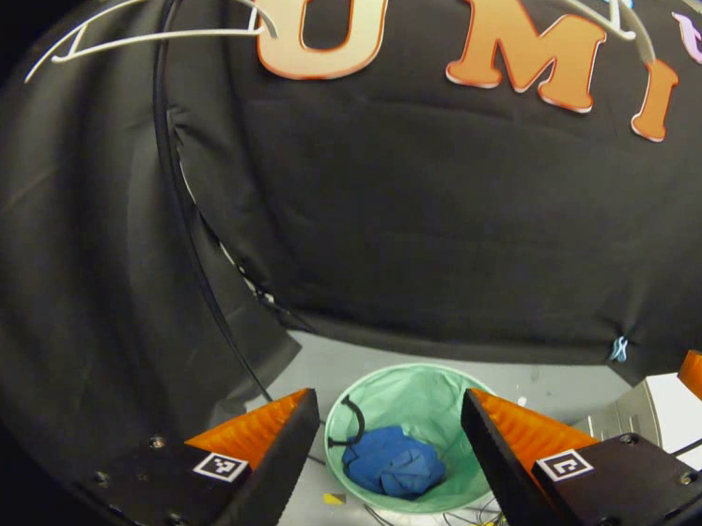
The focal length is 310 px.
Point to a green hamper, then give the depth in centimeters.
x=432, y=397, 60.5 cm
